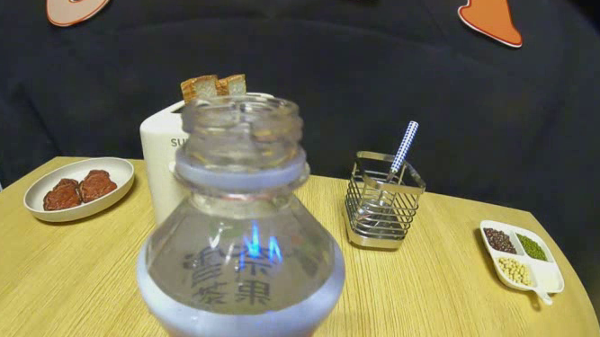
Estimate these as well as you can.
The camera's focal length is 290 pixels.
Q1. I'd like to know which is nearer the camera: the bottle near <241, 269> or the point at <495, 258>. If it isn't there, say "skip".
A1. the bottle near <241, 269>

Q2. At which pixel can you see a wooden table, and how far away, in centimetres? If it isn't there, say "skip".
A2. <18, 305>, 15.0cm

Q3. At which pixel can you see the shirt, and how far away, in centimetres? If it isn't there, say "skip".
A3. skip

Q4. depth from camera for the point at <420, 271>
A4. Roughly 30.1cm from the viewpoint.

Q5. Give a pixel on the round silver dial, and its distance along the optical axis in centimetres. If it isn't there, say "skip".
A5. skip

